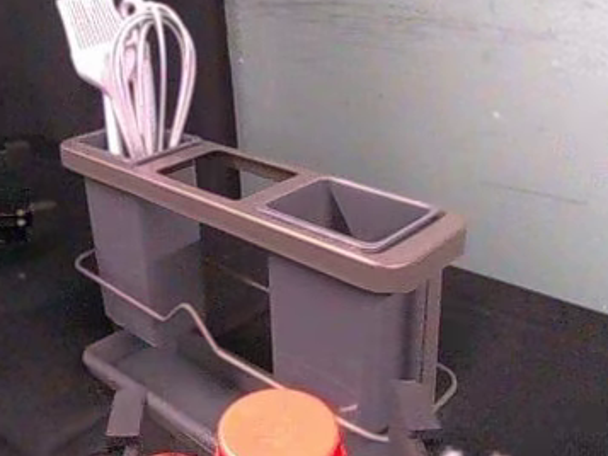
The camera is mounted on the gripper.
Compute the depth of the surface at column 545, row 75 in camera coordinates. [millimeters]
Answer: Around 771 millimeters
How far does the surface at column 458, row 199 sit from the surface at column 368, row 262 in millimeters?
Answer: Around 670 millimeters
If you measured from the camera, would the surface at column 549, row 220 or the surface at column 518, row 438 be closer?
Answer: The surface at column 518, row 438
Would you say the surface at column 368, row 262 sits under 120 millimeters away from the camera? (Y/N)
Answer: N
How far is the surface at column 271, row 276 from where the picture was taken in millimeters?
Answer: Around 302 millimeters
Need depth of the surface at column 106, row 135 from the camera. [millimeters]
Answer: Around 397 millimeters
What depth would a depth sensor at the camera report for the surface at column 458, row 199 in millimeters?
Answer: Around 899 millimeters
What is the distance between the surface at column 271, row 276 and the surface at column 545, row 75, measured point to point in millimeters?
Answer: Around 582 millimeters
